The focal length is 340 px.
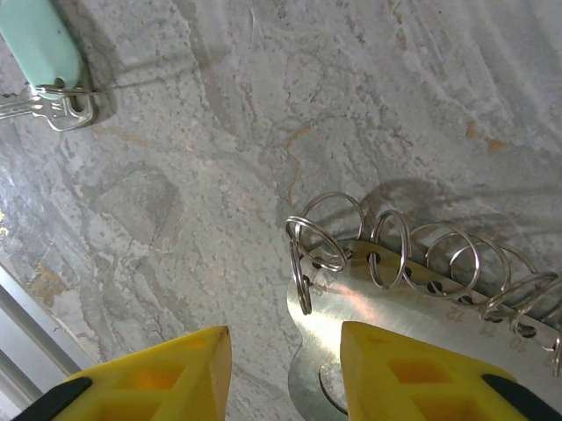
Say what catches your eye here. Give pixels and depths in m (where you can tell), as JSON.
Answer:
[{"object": "keyring", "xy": [404, 250]}, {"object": "key", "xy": [39, 39], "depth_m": 0.112}]

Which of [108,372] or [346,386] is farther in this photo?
[346,386]

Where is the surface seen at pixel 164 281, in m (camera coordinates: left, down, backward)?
(0.044, 0.027, -0.129)

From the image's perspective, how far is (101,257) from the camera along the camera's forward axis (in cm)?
13.3

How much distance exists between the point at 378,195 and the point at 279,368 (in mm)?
75

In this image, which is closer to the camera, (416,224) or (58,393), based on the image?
(58,393)

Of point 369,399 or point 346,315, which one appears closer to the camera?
point 369,399

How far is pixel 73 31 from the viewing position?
112 millimetres

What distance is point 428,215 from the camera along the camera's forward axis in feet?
0.337

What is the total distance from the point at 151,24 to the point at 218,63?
0.98 inches

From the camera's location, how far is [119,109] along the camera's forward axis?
11.6cm

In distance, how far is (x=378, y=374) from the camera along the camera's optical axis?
0.214ft

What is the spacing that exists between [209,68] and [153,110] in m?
0.024

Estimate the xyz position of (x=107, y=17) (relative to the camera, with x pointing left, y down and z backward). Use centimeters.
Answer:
(5.6, -6.2, -10.9)

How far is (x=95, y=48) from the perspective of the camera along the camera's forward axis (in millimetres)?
112

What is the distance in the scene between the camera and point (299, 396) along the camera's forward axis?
129 millimetres

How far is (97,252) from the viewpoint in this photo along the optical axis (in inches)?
5.22

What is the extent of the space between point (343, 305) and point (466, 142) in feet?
0.207
